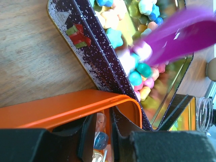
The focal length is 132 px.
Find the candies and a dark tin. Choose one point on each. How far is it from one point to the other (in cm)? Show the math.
Candies: pixel (115, 38), depth ≈ 15.0 cm
Dark tin: pixel (91, 57), depth ≈ 11.6 cm
Difference in the image plane ≈ 3.6 cm
Depth difference = 15.0 − 11.6 = 3.4 cm
Total distance = √(difference in the image plane² + depth difference²) = √(3.6² + 3.4²) = 5.0 cm
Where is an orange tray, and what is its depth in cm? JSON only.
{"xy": [67, 106], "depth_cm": 9.1}
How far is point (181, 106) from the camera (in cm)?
22.0
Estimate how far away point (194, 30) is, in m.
0.154
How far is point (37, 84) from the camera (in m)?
0.114
